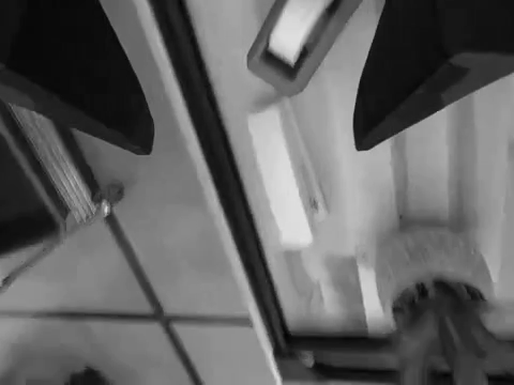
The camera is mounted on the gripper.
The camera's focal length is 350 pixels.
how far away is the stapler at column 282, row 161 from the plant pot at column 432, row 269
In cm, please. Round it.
15

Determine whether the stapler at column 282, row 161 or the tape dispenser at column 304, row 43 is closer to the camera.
tape dispenser

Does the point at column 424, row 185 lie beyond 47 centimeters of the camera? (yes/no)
No

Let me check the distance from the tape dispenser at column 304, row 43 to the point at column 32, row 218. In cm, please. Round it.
124

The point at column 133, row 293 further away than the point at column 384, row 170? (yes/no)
Yes

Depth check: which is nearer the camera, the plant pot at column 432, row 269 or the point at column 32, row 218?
plant pot at column 432, row 269

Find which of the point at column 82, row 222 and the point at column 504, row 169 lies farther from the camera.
point at column 82, row 222

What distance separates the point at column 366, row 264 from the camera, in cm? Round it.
37

